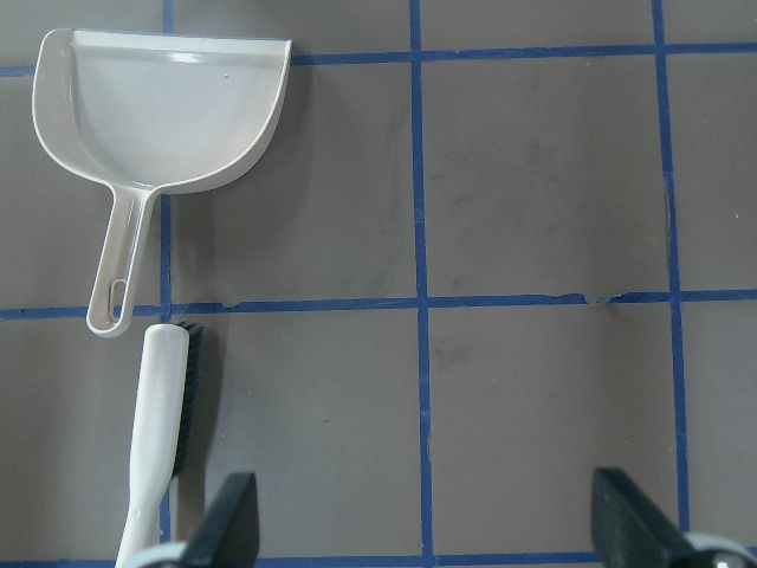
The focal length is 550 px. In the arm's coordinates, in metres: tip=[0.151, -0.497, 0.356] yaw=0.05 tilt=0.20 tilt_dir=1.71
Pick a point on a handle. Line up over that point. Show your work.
Handle: pixel (116, 277)
Spot straight below the gripper: (403, 387)
Error right in the image ~ -0.241 m
Error up in the image ~ 0.101 m
Image right, in the arm's axes = (cos(yaw), sin(yaw)) = (cos(0.05), sin(0.05)) = (0.999, 0.050)
Image up, in the arm's axes = (-sin(yaw), cos(yaw)) = (-0.050, 0.999)
Move = error right * image right + error up * image up = -0.241 * (0.999, 0.050) + 0.101 * (-0.050, 0.999) = (-0.246, 0.089) m
Target = tip + move = (0.151, -0.497) + (-0.246, 0.089) = (-0.095, -0.408) m
Distance to move = sqrt((-0.246)**2 + 0.089**2) = 0.262 m
Already lined up (within 0.02 m)? 0.262 >= 0.02, so no
